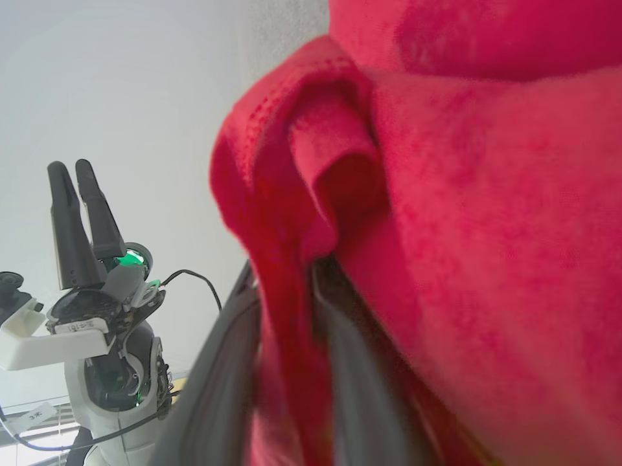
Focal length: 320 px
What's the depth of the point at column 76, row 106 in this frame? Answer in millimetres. 601
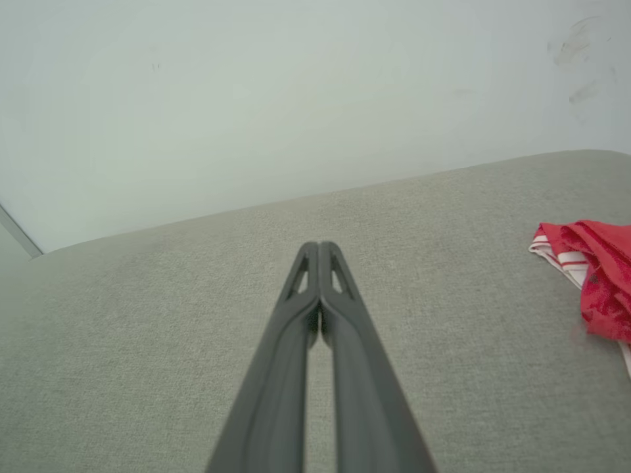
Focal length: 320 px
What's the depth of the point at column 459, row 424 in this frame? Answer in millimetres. 195
